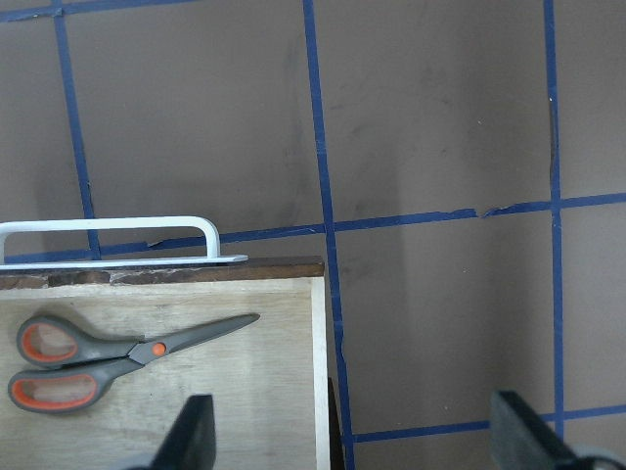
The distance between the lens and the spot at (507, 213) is 478 mm.
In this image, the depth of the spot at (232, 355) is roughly 357 mm.
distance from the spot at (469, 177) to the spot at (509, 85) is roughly 100 mm
